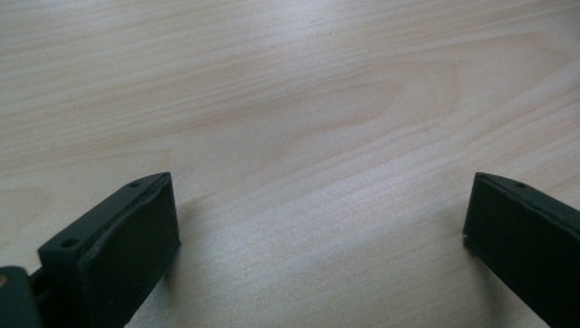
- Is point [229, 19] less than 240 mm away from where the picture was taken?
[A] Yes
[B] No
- A
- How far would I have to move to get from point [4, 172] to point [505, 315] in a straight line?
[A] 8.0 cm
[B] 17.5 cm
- B
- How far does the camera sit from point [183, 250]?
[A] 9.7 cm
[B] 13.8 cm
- A
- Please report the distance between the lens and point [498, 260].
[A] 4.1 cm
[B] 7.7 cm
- B
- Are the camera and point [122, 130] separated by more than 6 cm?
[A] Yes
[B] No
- A
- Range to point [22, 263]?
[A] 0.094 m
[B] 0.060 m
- A
